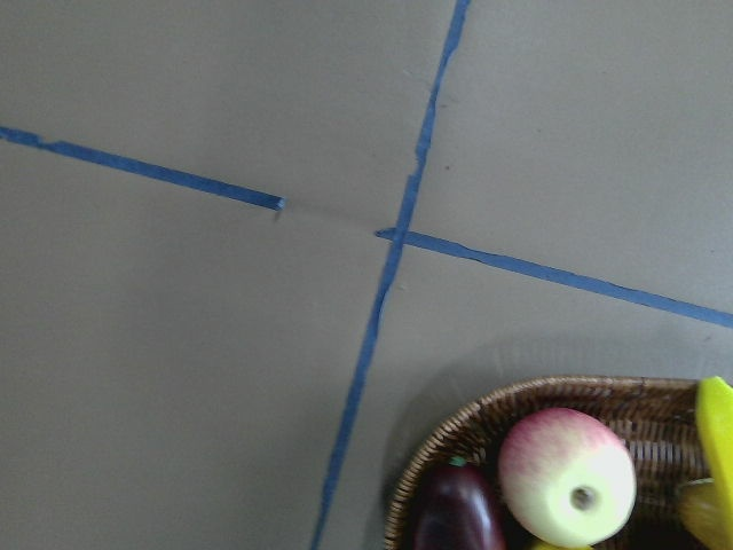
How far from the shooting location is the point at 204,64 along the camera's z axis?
1.233 feet

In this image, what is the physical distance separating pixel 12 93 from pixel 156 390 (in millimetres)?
232

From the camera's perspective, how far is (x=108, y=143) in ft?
1.225

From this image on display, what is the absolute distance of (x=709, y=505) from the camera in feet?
1.060

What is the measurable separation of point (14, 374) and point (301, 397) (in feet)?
0.665

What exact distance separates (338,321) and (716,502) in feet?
0.849

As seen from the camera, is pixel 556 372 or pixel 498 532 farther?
pixel 556 372

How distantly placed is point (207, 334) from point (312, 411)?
9.3cm

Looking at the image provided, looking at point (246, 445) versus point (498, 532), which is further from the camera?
point (246, 445)

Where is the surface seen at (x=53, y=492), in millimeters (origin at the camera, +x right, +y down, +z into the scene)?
(-224, 156, 375)

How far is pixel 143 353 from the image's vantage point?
37.6 cm

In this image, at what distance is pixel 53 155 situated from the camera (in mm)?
372

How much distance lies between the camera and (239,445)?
0.380 m

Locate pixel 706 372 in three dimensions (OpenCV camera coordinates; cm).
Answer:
(25.3, 7.5, 39.5)

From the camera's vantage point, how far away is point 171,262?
0.376m

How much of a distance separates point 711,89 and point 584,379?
9.49 inches

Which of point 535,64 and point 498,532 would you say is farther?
point 535,64

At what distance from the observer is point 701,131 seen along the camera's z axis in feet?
1.292

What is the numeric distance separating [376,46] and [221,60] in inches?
4.36

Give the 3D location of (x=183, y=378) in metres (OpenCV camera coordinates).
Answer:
(-0.131, 0.075, 0.378)

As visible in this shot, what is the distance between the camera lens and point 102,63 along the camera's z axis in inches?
14.67
